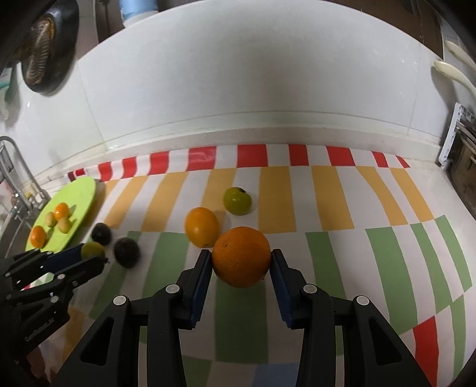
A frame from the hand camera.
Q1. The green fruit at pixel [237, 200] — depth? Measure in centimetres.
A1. 17.6 cm.

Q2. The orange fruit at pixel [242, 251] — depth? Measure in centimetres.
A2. 10.3 cm.

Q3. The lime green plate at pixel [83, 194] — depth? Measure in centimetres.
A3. 24.2 cm.

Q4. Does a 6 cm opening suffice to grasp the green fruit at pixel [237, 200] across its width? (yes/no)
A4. Yes.

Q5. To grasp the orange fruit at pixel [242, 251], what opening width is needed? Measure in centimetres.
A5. 3.6 cm.

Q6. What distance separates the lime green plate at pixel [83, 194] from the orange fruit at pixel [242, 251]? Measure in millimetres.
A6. 322 mm.

